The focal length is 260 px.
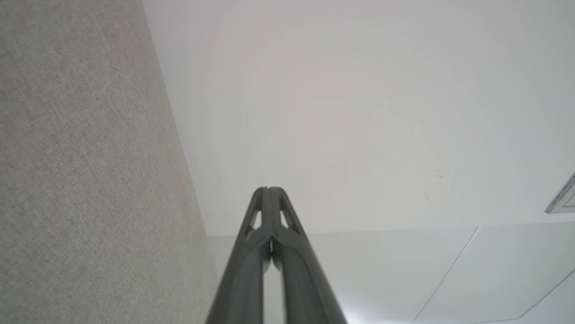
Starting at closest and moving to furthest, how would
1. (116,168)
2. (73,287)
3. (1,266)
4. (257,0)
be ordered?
(1,266) < (73,287) < (116,168) < (257,0)

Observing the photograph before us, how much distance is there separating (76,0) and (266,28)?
0.798 feet

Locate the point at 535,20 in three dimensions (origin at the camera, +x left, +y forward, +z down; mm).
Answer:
(-366, 375, -208)

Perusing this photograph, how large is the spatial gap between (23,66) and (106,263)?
14.9cm

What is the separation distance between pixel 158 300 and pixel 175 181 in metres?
0.137

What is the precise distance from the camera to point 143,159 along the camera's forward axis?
0.827ft

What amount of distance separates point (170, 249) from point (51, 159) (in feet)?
0.607

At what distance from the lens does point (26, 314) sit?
12.9 cm

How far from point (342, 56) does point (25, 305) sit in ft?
1.383

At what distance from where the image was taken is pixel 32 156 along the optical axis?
13.5 cm

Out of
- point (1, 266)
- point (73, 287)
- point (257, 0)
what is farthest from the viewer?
point (257, 0)

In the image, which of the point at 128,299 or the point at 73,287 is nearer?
the point at 73,287

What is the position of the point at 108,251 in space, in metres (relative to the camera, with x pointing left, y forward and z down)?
(0.143, 0.195, 0.072)

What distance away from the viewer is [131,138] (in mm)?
234

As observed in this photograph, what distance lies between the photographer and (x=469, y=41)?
0.377m

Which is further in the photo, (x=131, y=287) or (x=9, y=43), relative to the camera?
(x=131, y=287)

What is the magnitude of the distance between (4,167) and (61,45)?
3.56 inches

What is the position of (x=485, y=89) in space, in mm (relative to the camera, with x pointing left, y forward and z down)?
(-300, 397, -109)

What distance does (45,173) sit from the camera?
0.143m

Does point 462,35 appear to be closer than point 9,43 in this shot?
No

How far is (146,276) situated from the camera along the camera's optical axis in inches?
9.62

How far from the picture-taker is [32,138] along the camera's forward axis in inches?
5.34

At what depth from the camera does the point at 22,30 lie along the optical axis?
0.426ft
